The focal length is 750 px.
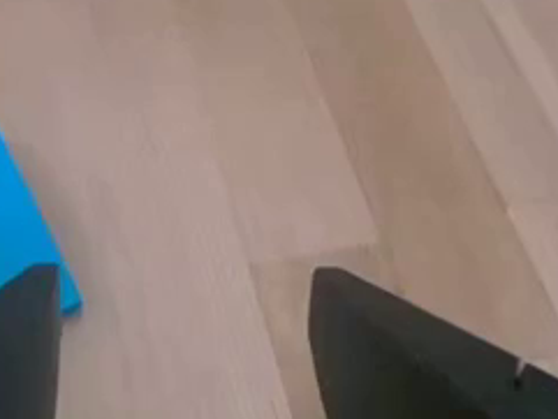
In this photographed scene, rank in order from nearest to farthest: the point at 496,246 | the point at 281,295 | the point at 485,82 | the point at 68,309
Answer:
the point at 68,309
the point at 281,295
the point at 496,246
the point at 485,82

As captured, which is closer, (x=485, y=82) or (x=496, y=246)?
(x=496, y=246)

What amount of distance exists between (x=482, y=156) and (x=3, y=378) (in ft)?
0.80

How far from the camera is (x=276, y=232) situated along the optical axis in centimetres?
26.2

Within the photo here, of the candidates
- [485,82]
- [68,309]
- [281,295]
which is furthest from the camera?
[485,82]

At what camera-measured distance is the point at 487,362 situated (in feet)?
0.28

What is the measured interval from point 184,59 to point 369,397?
0.22 m

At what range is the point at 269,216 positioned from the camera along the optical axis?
0.27 metres

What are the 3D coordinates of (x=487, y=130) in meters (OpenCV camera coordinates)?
(0.075, -0.030, 0.300)

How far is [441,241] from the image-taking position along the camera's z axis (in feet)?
0.90

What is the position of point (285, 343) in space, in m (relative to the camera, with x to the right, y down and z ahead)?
(0.001, 0.043, 0.244)

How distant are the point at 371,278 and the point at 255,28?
4.44 inches

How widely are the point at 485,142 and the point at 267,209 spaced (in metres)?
0.09

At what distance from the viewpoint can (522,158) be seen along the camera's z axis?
297 millimetres

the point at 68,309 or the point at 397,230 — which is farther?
the point at 397,230

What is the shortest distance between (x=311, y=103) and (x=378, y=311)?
0.20 m

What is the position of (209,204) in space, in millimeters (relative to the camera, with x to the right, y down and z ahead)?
(-25, -2, 262)

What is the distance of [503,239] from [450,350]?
7.88 inches

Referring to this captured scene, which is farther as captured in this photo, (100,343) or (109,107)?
(109,107)

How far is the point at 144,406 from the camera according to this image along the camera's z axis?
22.4cm

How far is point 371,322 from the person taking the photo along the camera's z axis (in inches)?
3.62

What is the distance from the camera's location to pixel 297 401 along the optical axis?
0.23 meters

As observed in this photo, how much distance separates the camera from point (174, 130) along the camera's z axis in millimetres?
274
